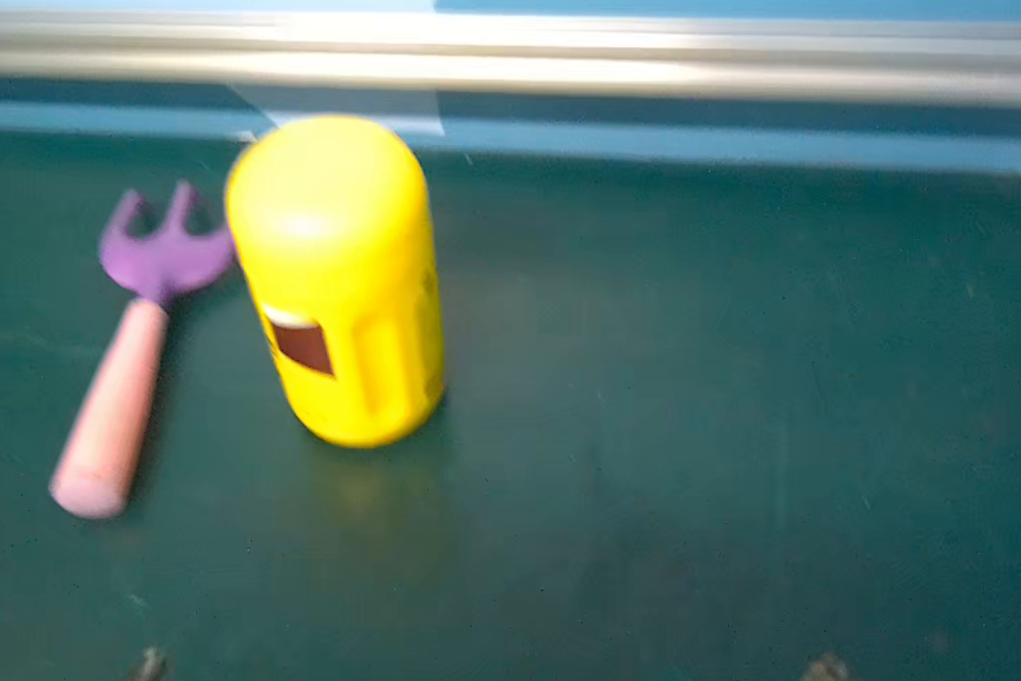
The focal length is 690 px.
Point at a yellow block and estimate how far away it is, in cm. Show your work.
Position in the image: (324, 189)
Endpoints: (258, 308), (433, 253)
Span in pixels = sqrt((433 - 258)^2 + (308 - 253)^2) = 183 px
Actual span ≈ 6.9 cm
Depth = focal length * actual span / span in pixels = 690 * 6.9 / 183 = 26.0 cm
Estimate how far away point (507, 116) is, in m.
0.46
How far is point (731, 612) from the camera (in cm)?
26.5
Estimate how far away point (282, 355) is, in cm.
27.7
